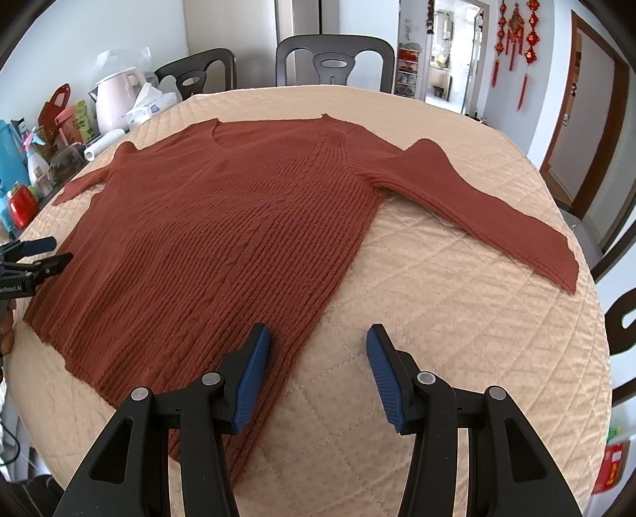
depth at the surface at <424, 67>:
87.0 inches
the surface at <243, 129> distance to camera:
12.6 inches
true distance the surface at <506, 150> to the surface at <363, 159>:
12.3 inches
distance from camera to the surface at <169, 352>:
4.3 inches
